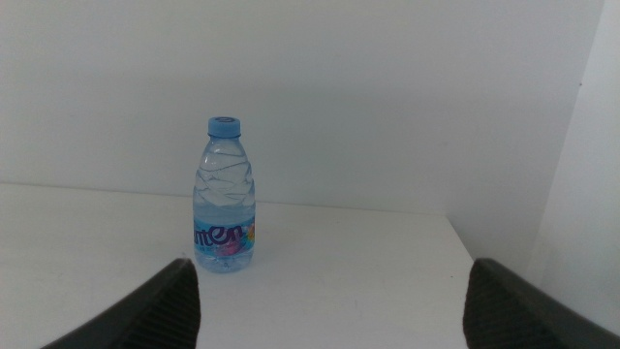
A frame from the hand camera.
<question>how long is the thing, the bottle near (225, 206)
A) 164 mm
B) 103 mm</question>
<answer>A) 164 mm</answer>
<question>How broad is the bottle near (225, 206)?
A) 62 mm
B) 34 mm</question>
<answer>A) 62 mm</answer>
